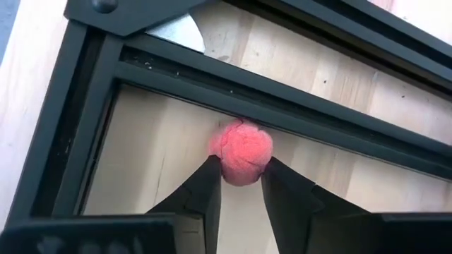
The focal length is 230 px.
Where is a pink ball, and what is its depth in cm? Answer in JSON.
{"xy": [242, 143], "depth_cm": 9.8}
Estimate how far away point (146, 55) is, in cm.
9.6
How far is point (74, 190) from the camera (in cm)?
8.8
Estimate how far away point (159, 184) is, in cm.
11.7
